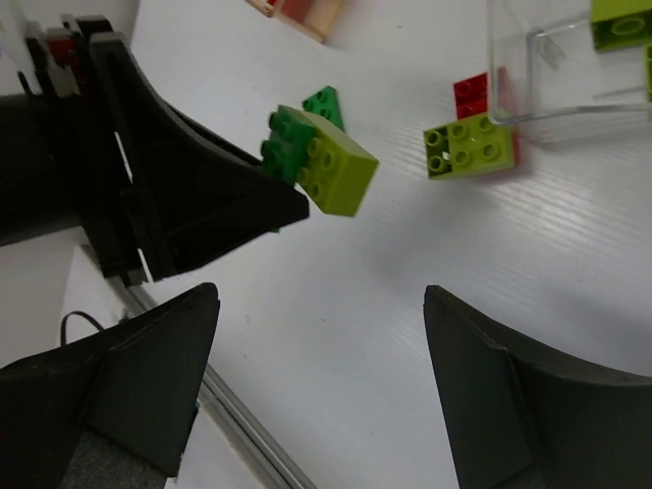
Who is nearer to the camera, the spot at pixel (449, 294) or the spot at pixel (195, 106)?
the spot at pixel (449, 294)
closer one? the yellow-green brick located at (622, 21) / the spot at pixel (582, 317)
the yellow-green brick located at (622, 21)
Which object has the greater depth, the spot at pixel (318, 462) or the spot at pixel (108, 282)?
the spot at pixel (108, 282)
Estimate the camera's range to the spot at pixel (634, 128). Measure in centimetres. Round it.
22 centimeters
What depth does the camera see the spot at pixel (489, 176) at (centimetres)? Round it.
26 centimeters
If I drew a straight line from the yellow-green brick located at (622, 21) to the spot at pixel (634, 128), how long would it be (centimetres)? Round it.
6 centimeters
how far away is the spot at pixel (449, 294) from the spot at pixel (318, 462)
Measure in centimetres. Round it.
29 centimeters
